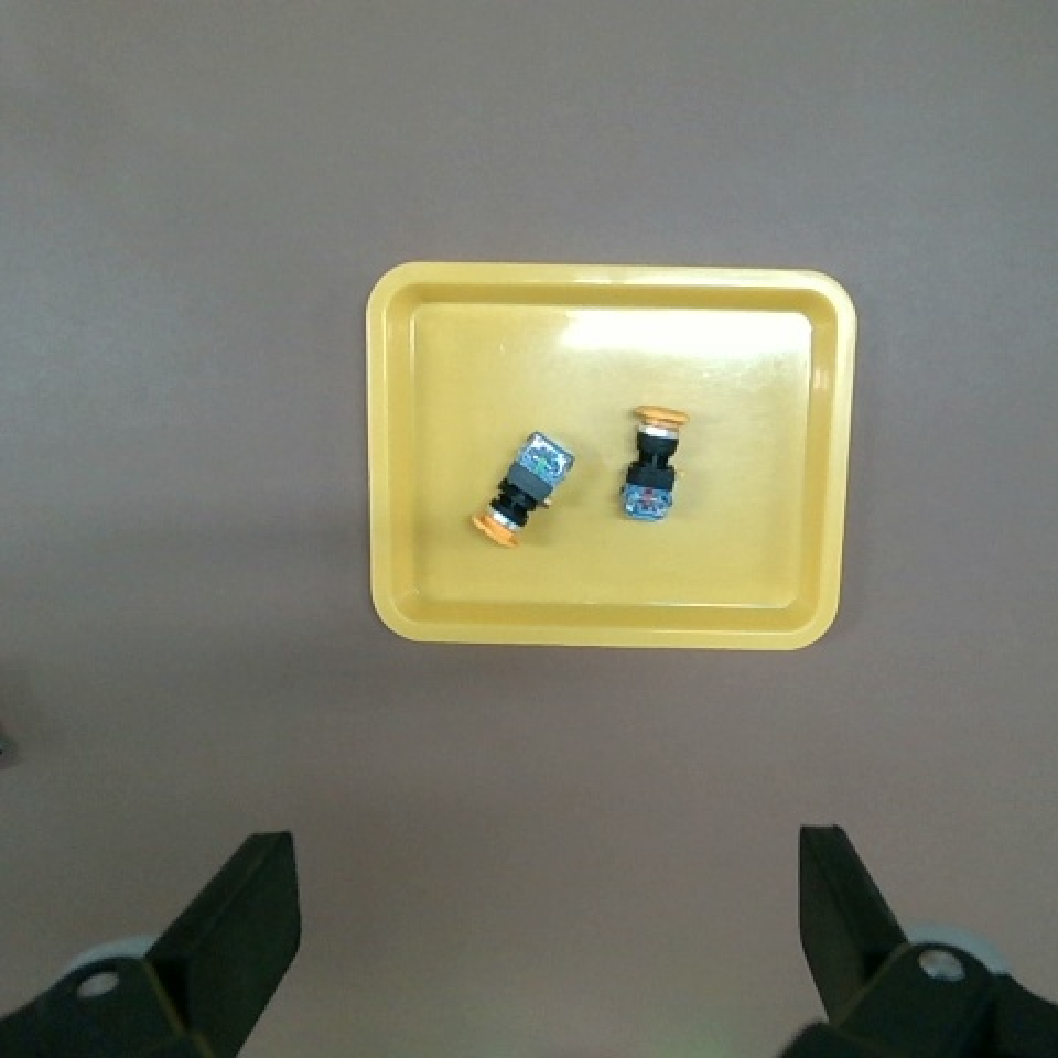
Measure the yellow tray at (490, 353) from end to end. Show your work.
Real span: about 33.0 cm
Edges: (370, 450), (846, 461)
Span in the image = sqrt((846 - 370)^2 + (461 - 450)^2) = 476 px
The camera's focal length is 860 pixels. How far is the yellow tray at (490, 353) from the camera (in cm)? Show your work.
Distance = focal length * real span / span in the image = 860 * 33.0 / 476 = 59.6 cm
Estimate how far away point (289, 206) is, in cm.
59.3
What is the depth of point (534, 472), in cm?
58.8
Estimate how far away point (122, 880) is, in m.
0.679
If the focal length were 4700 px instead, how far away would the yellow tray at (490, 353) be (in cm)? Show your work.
Distance = focal length * real span / span in the image = 4700 * 33.0 / 476 = 325.8 cm
